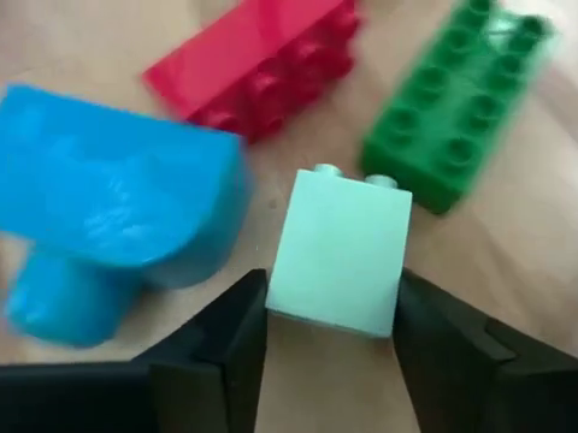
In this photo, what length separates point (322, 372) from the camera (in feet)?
0.34

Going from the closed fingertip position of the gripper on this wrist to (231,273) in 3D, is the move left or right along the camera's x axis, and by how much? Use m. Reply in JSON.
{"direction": "left", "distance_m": 0.029}

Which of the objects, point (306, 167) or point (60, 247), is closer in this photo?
point (60, 247)

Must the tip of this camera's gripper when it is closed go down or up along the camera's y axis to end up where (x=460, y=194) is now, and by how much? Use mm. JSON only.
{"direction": "up", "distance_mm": 26}

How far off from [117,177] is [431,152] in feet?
0.26

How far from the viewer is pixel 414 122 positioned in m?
0.10

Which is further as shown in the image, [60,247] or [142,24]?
[142,24]

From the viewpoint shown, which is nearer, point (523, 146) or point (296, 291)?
point (296, 291)

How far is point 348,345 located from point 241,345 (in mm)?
44

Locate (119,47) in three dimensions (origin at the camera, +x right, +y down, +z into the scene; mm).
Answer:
(-61, -61, 142)

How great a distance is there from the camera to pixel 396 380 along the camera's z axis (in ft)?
0.34

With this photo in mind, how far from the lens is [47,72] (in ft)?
0.46

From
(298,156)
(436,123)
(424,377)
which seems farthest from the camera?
(298,156)

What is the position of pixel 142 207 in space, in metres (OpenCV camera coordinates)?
(-0.032, -0.002, 0.087)

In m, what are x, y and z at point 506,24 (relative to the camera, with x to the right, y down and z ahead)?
(0.065, -0.058, 0.115)

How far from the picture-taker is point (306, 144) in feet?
0.41

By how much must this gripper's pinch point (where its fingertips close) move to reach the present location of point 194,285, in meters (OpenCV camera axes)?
(-0.039, -0.001, 0.001)

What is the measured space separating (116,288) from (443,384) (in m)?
0.07

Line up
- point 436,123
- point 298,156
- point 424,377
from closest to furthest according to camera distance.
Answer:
point 424,377, point 436,123, point 298,156

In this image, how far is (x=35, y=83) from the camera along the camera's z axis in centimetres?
13.9

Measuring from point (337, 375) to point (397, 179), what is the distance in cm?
5.7

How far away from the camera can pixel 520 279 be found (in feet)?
0.36

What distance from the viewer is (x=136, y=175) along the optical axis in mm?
90

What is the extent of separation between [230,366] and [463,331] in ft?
0.14

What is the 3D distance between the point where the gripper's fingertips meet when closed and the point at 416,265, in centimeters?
2.5

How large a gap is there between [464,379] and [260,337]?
4.3 cm

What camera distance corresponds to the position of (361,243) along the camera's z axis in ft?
0.32
